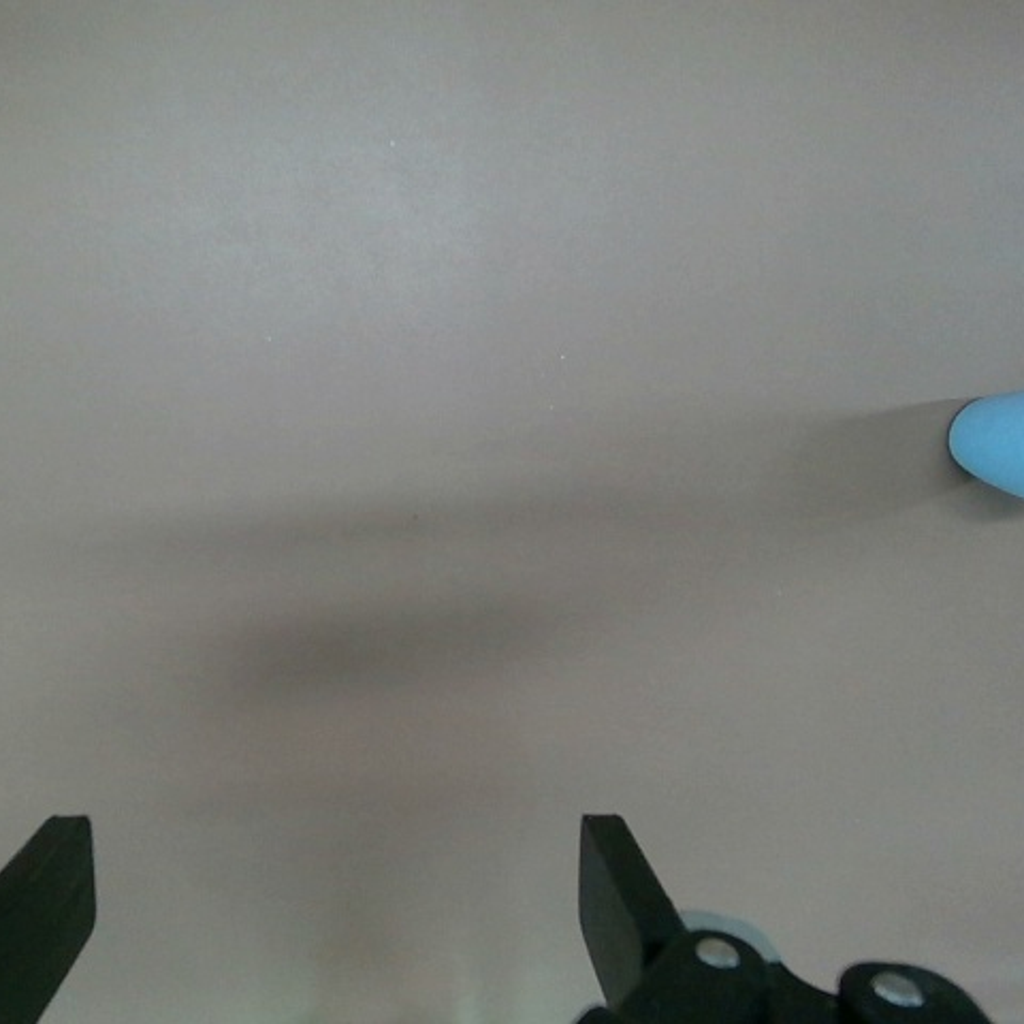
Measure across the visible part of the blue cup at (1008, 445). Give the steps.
Physical span ~ 6.2 cm
Edge pixels: (1008, 395), (1008, 491)
Span in the image = 491 - 395 = 96 px
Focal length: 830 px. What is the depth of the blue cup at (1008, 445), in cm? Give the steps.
Distance from the camera = focal length * physical span / span in the image = 830 * 6.2 / 96 = 53.6 cm
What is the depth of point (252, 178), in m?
0.52
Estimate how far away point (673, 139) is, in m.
0.52
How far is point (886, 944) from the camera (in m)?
0.68
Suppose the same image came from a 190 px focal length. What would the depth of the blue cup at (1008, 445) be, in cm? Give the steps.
Distance from the camera = focal length * physical span / span in the image = 190 * 6.2 / 96 = 12.3 cm
